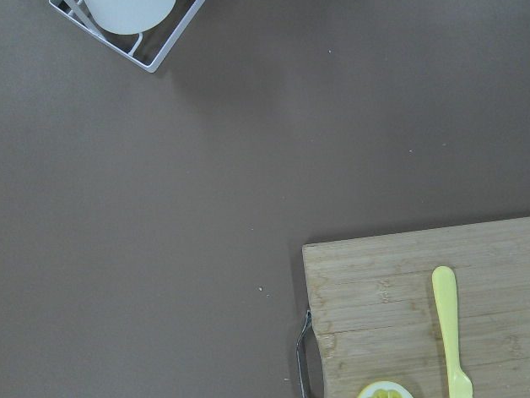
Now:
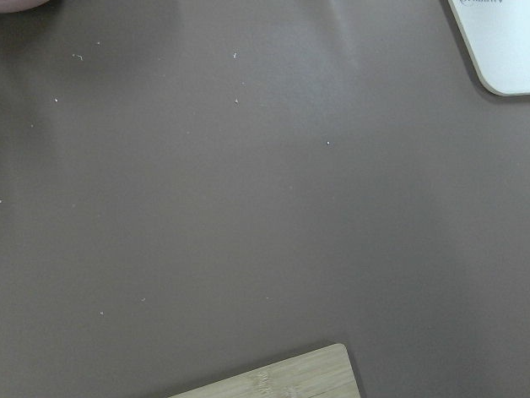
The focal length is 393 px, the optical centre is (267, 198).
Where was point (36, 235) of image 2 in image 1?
[359, 82]
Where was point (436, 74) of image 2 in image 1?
out of view
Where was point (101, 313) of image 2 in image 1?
[411, 151]
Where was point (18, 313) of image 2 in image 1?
[348, 142]
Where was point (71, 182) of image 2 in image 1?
[384, 37]
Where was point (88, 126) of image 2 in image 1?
out of view
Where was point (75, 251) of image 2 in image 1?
[389, 98]
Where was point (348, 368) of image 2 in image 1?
out of view
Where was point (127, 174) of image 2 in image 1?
[431, 33]
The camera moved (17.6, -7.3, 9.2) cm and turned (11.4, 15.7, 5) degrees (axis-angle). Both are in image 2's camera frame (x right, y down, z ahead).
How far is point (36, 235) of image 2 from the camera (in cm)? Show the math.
Match in image 1: (359, 82)
Lens distortion: small
Corrected for the turn = (359, 82) rotated by (-11.4, -15.7, -5) degrees = (242, 163)
Disparity in x = 242 − 36 = 206 px
Pixels from centre = 242 − 267 = -25 px
Depth = (focal length × move right − pixels from centre × move ahead) ÷ disparity = (393 × 17.6 − (-25) × 9.2) ÷ 206 = (6916.8 − (-230)) ÷ 206 = 7146.8 ÷ 206 = 34.7 cm
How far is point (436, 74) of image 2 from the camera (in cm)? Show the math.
Match in image 1: out of view, so can't triangulate
Estimated depth ≈ 52.9 cm
